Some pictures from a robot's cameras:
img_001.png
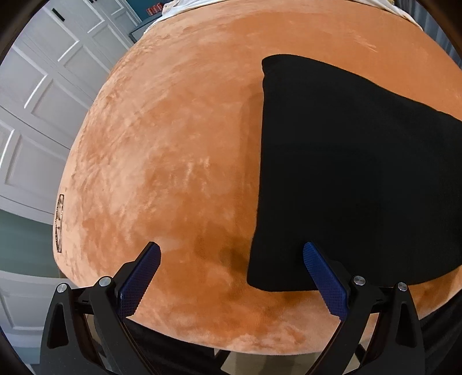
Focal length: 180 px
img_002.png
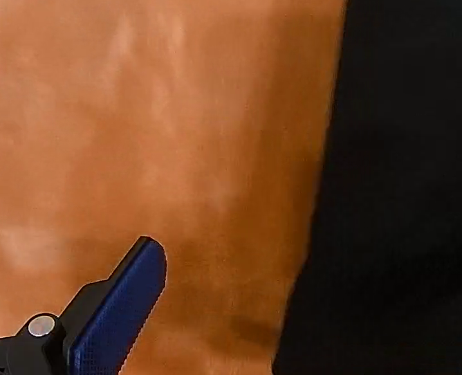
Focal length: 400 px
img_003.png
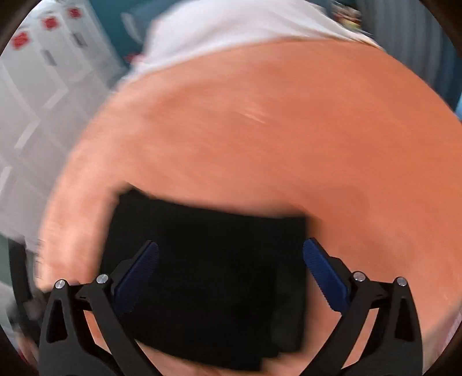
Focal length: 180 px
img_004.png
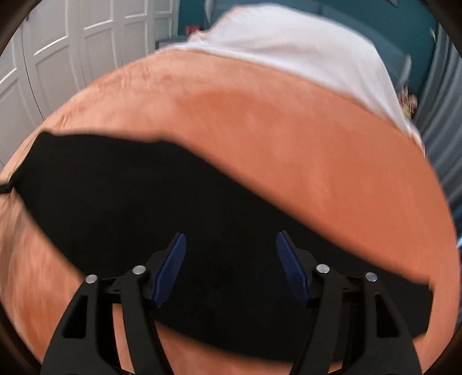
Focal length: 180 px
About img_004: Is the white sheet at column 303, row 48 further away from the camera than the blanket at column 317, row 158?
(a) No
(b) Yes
b
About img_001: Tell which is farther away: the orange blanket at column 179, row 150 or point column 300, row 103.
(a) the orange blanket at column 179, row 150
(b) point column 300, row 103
a
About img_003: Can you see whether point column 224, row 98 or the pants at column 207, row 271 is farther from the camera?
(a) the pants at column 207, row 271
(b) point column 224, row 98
b
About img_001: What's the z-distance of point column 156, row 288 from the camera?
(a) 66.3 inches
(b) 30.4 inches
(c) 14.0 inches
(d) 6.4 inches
d
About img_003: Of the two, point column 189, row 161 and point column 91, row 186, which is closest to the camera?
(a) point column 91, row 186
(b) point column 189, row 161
b
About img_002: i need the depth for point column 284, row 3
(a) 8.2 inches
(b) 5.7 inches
b
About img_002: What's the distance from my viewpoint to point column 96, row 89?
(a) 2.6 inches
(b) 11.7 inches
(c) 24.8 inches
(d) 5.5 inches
d
